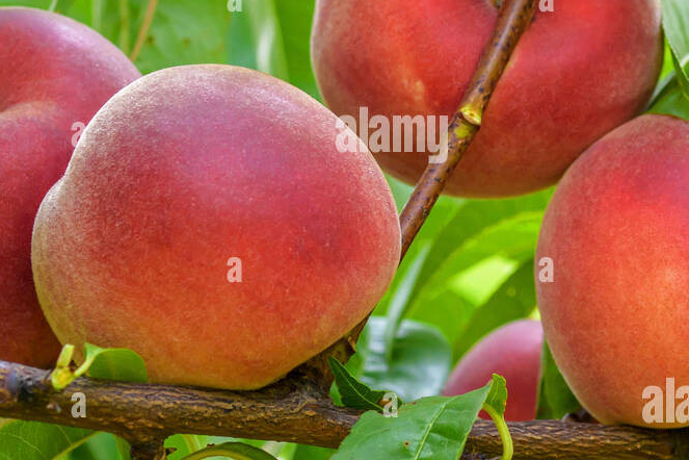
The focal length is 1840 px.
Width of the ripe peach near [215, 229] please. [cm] Close to 6.8 cm.
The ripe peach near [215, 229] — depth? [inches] The camera is 13.3 in from the ripe peach near [215, 229].
